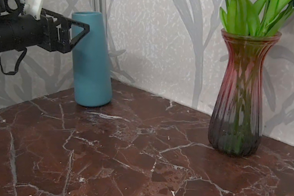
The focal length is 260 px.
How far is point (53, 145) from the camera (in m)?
0.524
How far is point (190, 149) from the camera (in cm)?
52.6
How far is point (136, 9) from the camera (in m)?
0.793
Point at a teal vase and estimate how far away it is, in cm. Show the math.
Position in the image: (92, 69)
Edge pixels: (73, 60), (108, 58)
Apparent size = √((108 - 73)² + (60 - 58)²) = 35 px
Physical size ≈ 8.7 cm
Depth = focal length × physical size / apparent size = 260 × 8.7 / 35 = 64.6 cm
